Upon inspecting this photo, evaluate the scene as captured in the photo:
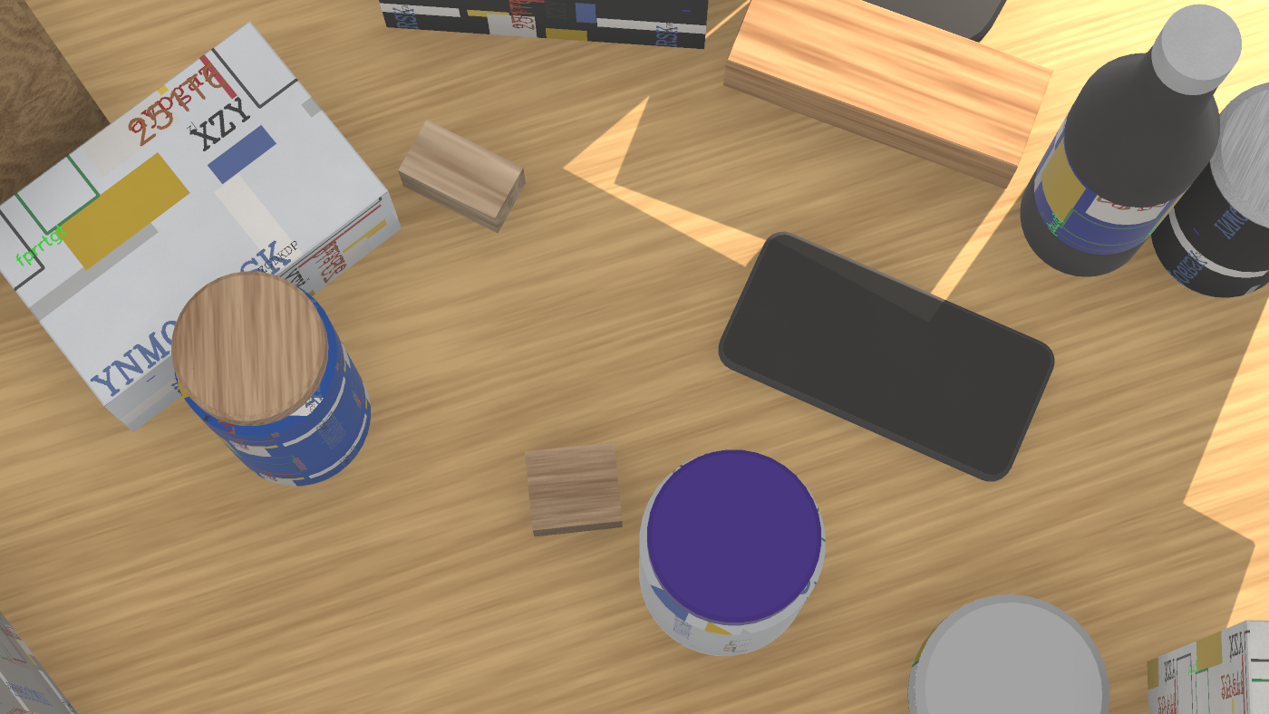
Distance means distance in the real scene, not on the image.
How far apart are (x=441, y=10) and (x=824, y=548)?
1.052 ft

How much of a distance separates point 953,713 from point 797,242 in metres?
0.230

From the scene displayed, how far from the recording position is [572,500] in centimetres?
103.4

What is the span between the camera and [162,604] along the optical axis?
1.043 metres

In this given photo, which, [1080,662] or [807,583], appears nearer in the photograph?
[807,583]

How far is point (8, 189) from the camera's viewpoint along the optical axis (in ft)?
3.394

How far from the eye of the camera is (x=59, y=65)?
98.7 cm

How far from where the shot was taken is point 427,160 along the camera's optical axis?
106.3 cm

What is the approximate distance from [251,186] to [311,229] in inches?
1.33

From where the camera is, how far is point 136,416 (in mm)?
1043

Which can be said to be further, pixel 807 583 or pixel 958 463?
pixel 958 463

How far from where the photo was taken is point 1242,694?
87.2cm

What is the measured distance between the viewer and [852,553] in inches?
41.27

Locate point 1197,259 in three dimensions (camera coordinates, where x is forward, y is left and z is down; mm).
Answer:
(1034, -253, -44)

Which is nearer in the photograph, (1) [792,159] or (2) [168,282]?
(2) [168,282]

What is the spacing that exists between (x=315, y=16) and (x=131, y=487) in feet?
0.793

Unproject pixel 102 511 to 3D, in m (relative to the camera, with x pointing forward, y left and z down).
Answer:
(1.052, 0.243, 0.071)
